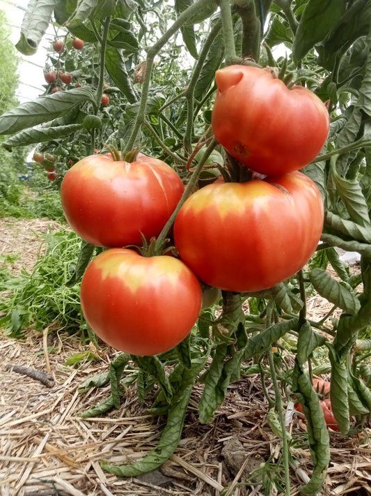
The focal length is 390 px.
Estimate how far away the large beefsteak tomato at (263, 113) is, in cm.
37.4
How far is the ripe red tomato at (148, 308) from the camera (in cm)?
41.6
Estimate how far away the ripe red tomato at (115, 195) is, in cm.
46.0
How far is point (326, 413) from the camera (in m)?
0.952
